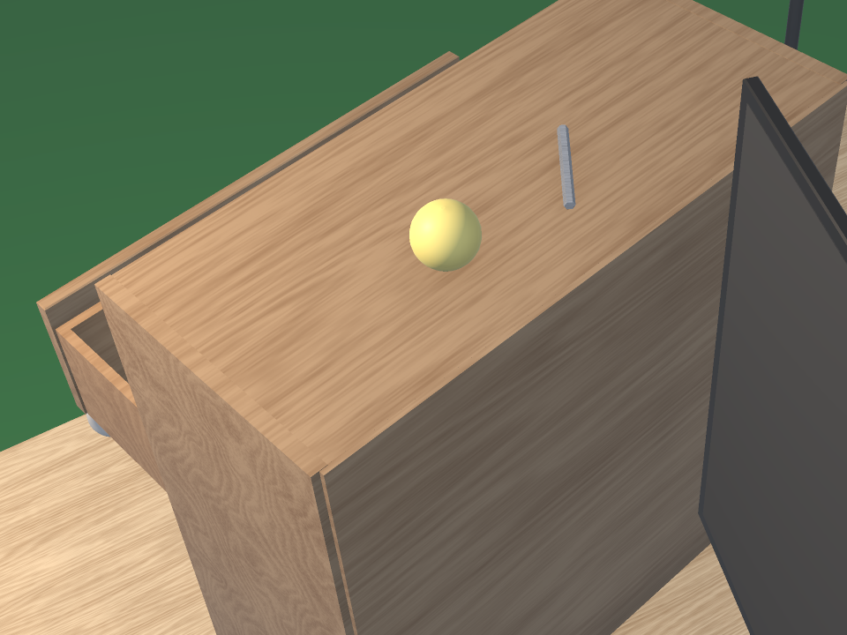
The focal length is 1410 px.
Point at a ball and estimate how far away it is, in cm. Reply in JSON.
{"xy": [445, 235], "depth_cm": 75.1}
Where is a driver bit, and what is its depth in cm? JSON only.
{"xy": [565, 167], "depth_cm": 82.4}
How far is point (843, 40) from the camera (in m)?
3.058
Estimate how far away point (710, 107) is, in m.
0.862
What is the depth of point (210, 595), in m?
1.005
